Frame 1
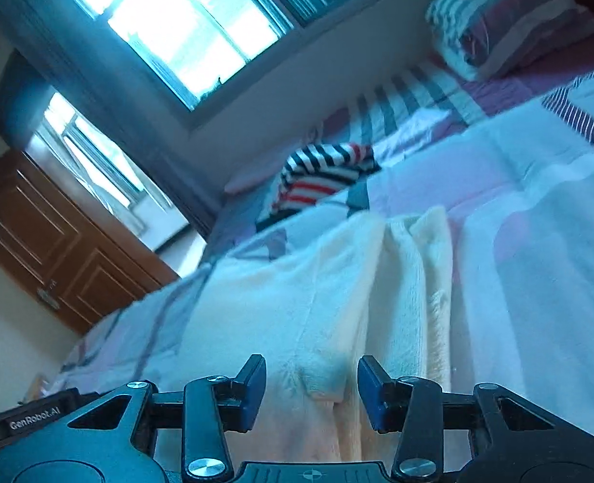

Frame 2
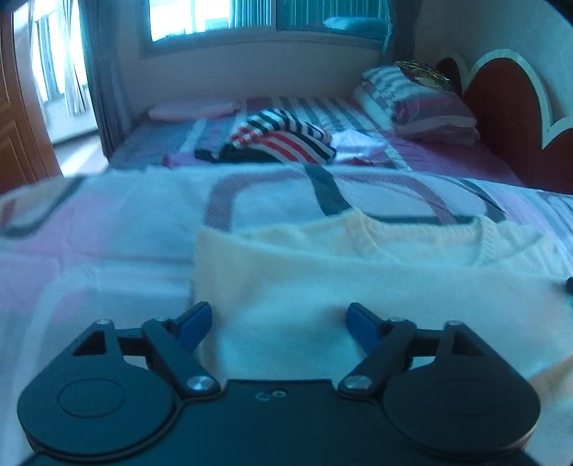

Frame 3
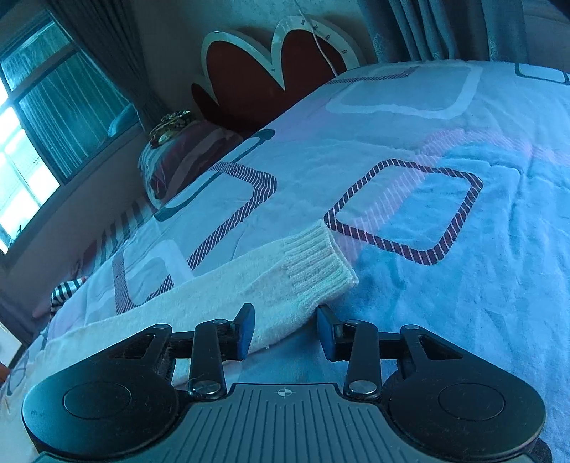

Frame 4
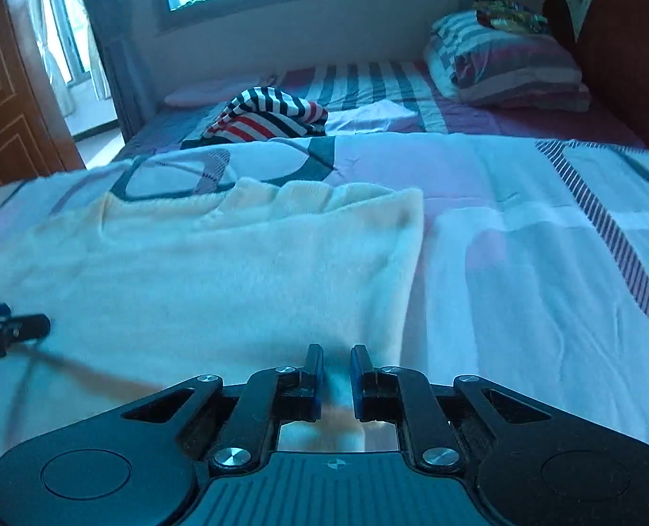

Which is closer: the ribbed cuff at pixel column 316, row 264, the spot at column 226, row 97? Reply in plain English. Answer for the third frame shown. Of the two, the ribbed cuff at pixel column 316, row 264 and the spot at column 226, row 97, the one nearest the camera is the ribbed cuff at pixel column 316, row 264.
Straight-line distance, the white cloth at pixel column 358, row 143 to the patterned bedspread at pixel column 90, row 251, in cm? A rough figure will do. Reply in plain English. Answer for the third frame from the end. The patterned bedspread at pixel column 90, row 251 lies at a distance from the white cloth at pixel column 358, row 143 of about 91 centimetres.
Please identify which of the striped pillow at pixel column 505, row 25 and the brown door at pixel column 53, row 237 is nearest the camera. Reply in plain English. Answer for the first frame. Depth-wise, of the striped pillow at pixel column 505, row 25 and the brown door at pixel column 53, row 237, the nearer is the striped pillow.
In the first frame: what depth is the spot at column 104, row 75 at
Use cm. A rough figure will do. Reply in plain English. The camera's distance to the spot at column 104, row 75 comes out to 172 centimetres.
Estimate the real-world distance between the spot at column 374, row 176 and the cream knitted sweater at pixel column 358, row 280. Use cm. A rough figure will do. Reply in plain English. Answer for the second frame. The distance of the spot at column 374, row 176 from the cream knitted sweater at pixel column 358, row 280 is about 16 centimetres.
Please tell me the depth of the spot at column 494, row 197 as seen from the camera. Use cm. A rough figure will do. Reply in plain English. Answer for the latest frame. The spot at column 494, row 197 has a depth from the camera of 24 centimetres.
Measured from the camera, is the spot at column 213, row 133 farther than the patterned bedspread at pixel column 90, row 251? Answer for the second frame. yes
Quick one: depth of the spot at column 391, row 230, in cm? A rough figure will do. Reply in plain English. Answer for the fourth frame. The distance from the camera to the spot at column 391, row 230 is 22 centimetres.
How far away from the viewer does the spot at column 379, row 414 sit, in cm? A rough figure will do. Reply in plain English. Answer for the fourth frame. The z-distance from the camera to the spot at column 379, row 414 is 9 centimetres.
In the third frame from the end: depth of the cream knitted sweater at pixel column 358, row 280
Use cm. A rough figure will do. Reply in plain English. The z-distance from the camera to the cream knitted sweater at pixel column 358, row 280 is 19 centimetres.
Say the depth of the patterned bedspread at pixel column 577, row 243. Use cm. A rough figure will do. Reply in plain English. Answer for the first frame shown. From where the picture was taken, the patterned bedspread at pixel column 577, row 243 is about 16 centimetres away.
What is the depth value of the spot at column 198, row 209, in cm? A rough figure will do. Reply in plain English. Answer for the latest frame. The spot at column 198, row 209 is at a depth of 28 centimetres.
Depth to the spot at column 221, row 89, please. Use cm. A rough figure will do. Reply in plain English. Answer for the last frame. The camera sees the spot at column 221, row 89 at a depth of 144 centimetres.
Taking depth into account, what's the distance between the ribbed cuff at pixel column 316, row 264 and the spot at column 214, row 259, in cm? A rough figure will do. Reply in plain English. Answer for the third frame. As the crow flies, the ribbed cuff at pixel column 316, row 264 to the spot at column 214, row 259 is 11 centimetres.
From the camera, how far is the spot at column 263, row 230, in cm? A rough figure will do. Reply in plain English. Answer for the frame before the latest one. Relative to the camera, the spot at column 263, row 230 sits at a depth of 25 centimetres.
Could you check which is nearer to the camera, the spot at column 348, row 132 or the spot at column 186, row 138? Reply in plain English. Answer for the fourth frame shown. Of the spot at column 348, row 132 and the spot at column 186, row 138, the lower depth value goes to the spot at column 348, row 132.
